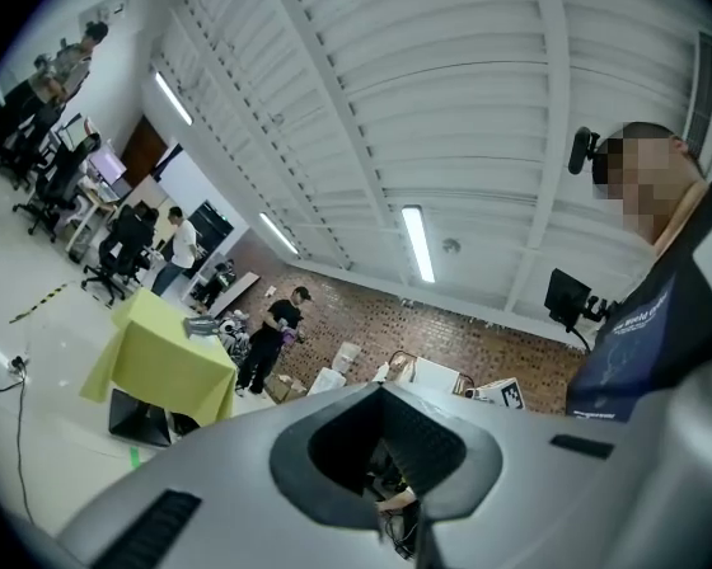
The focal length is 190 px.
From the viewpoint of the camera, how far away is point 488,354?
7.103ft

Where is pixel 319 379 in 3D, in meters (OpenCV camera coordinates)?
(-0.556, 1.398, 2.683)

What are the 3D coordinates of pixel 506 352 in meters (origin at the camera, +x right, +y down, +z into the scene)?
(2.020, 0.932, 2.067)

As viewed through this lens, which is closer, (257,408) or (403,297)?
(257,408)

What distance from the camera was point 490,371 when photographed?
204.3 cm

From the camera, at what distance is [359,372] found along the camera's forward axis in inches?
112.02

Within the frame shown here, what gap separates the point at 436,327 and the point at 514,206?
1.958 m

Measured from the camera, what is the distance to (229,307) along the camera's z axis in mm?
5405

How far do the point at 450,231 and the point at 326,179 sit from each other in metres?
1.851

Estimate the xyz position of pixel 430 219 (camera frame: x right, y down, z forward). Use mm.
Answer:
(895, -808, 2172)

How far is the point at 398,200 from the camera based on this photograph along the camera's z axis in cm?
220.9

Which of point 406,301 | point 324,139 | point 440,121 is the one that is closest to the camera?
point 440,121

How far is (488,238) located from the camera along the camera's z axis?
1.876 metres

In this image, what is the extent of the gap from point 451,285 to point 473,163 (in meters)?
2.048

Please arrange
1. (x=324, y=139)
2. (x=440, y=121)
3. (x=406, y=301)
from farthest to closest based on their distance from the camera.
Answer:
(x=406, y=301) > (x=324, y=139) > (x=440, y=121)

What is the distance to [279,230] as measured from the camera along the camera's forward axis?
3985mm

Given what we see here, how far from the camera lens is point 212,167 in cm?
337.6

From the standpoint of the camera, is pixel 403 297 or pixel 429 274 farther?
pixel 403 297

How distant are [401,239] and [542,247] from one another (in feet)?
6.081

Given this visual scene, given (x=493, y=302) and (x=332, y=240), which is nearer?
(x=493, y=302)

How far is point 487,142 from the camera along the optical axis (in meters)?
1.140

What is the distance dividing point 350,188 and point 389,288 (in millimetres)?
1875

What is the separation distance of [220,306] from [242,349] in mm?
2299
